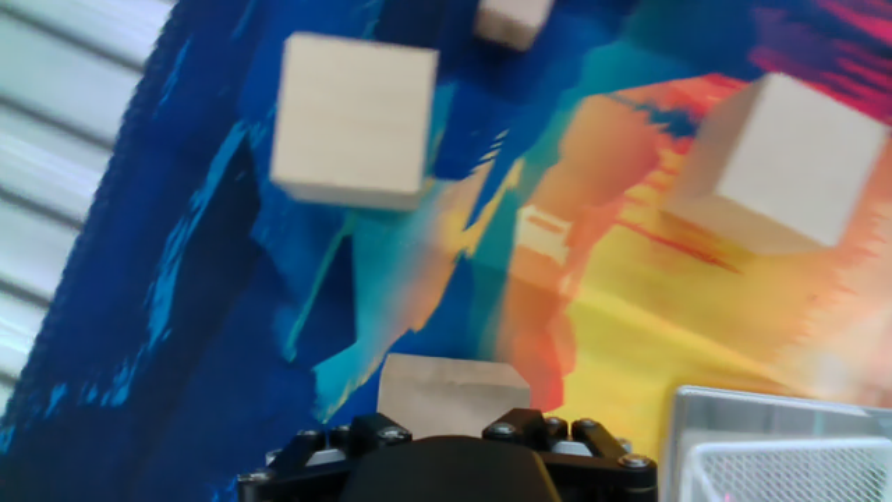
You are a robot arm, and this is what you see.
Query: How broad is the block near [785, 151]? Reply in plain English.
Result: About 8.1 cm.
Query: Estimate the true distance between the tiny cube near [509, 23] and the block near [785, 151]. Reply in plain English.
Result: About 13.7 cm apart.
